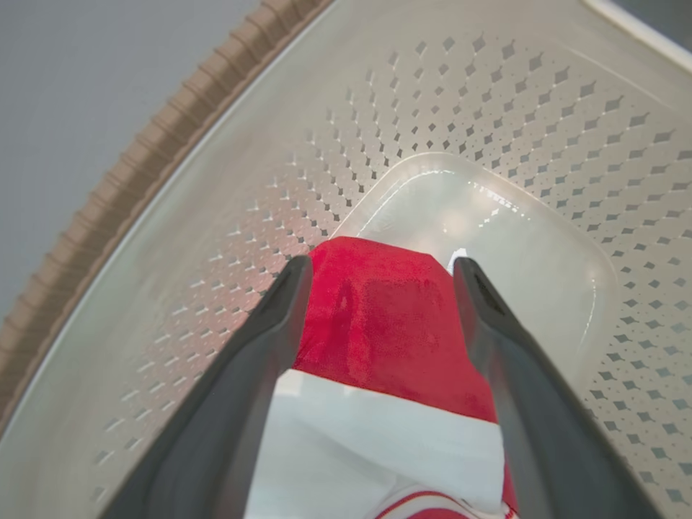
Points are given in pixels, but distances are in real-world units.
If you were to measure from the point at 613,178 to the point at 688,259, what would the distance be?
0.189 feet

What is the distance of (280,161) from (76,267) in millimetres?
75

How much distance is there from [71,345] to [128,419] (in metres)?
0.048

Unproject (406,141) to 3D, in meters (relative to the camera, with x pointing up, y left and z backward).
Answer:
(0.070, -0.036, -0.207)

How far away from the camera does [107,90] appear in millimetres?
288

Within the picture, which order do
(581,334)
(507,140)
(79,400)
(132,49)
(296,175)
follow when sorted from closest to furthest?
(79,400), (296,175), (507,140), (581,334), (132,49)

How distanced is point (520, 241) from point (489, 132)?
3.27 inches

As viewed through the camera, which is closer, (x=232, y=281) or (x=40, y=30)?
(x=232, y=281)

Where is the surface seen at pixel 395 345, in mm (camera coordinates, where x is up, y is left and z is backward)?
(-44, -26, -181)

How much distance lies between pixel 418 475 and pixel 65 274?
0.523 ft

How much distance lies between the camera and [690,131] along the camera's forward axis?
0.426ft

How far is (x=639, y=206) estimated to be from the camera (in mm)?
177

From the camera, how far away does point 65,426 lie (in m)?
0.115

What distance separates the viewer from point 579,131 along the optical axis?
16.6 centimetres

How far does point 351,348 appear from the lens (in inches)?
7.07

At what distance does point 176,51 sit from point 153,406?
0.898 ft

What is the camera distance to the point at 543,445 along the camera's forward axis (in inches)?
2.37

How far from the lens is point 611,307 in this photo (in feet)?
0.724

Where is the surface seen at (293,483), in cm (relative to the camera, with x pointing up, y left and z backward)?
(-10.4, 2.4, -16.7)

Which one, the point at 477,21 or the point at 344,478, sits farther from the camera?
the point at 344,478

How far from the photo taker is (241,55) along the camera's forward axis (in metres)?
0.095

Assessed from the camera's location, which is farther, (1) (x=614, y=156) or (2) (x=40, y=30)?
(2) (x=40, y=30)

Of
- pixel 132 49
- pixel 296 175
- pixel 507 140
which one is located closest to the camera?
pixel 296 175
